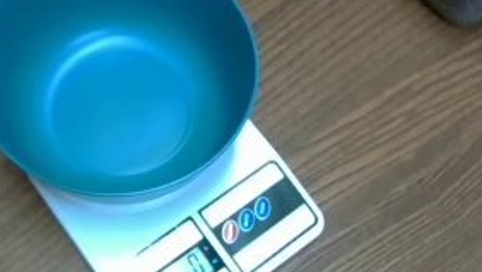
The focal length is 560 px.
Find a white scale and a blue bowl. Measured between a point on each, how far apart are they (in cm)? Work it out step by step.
White scale: pixel (182, 248), depth ≈ 37.5 cm
Blue bowl: pixel (117, 53), depth ≈ 39.4 cm
Difference in the image plane ≈ 14.4 cm
Depth difference = 39.4 − 37.5 = 1.9 cm
Total distance = √(difference in the image plane² + depth difference²) = √(14.4² + 1.9²) = 14.5 cm
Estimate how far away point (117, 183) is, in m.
0.365
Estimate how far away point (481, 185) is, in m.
0.425
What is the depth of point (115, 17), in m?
0.387
